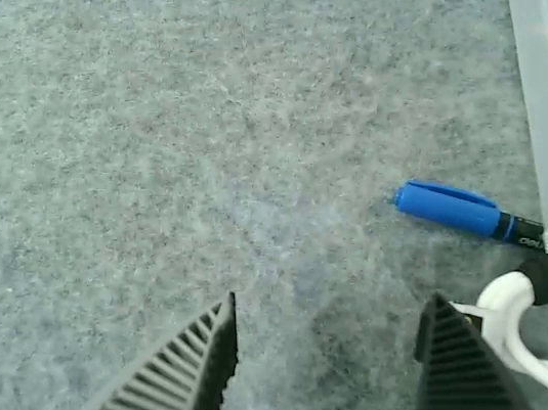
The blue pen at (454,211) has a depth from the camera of 18 cm.
